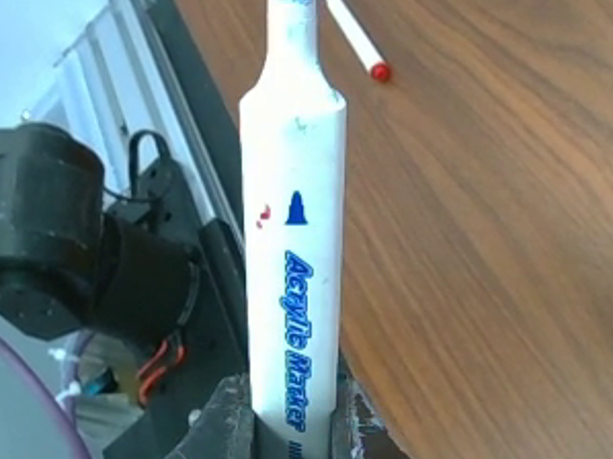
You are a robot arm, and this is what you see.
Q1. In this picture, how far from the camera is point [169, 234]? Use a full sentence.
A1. From the look of it, point [169, 234] is 48.7 cm from the camera.

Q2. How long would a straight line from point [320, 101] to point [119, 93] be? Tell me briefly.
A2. Straight-line distance, point [320, 101] to point [119, 93]: 52.7 cm.

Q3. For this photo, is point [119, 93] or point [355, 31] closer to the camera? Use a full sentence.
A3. Measured from the camera, the closer of point [119, 93] and point [355, 31] is point [355, 31].

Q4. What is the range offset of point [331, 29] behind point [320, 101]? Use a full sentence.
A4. Relative to the camera, point [331, 29] is deeper than point [320, 101] by 38.1 cm.

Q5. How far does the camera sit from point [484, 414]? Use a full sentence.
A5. From the viewpoint of this photo, point [484, 414] is 32.6 cm away.

